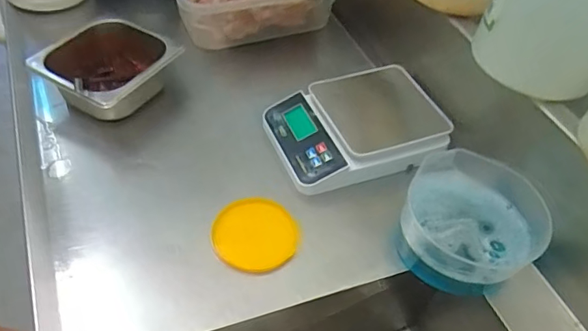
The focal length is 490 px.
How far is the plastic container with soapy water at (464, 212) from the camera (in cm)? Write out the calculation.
Opposite edges: (399, 221), (552, 221)
Real size ≈ 18.0 cm
Size in pixels = 552 − 399 = 153 px
Distance = focal length × real size / size in pixels = 490 × 18.0 / 153 = 57.6 cm
